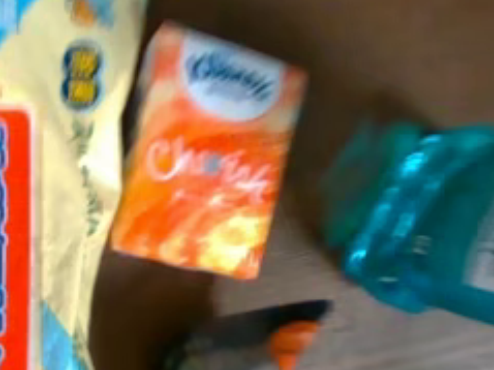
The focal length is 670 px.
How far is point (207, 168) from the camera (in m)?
0.219
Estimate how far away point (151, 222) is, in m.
0.215
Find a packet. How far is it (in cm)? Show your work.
Pixel: (224, 94)
Opposite edges: (176, 265), (232, 45)
Apparent size = sqrt((232 - 176)^2 + (265 - 45)^2) = 227 px
Physical size ≈ 7.5 cm
Distance = focal length * physical size / apparent size = 670 * 7.5 / 227 = 22.1 cm
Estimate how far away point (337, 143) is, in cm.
26.7
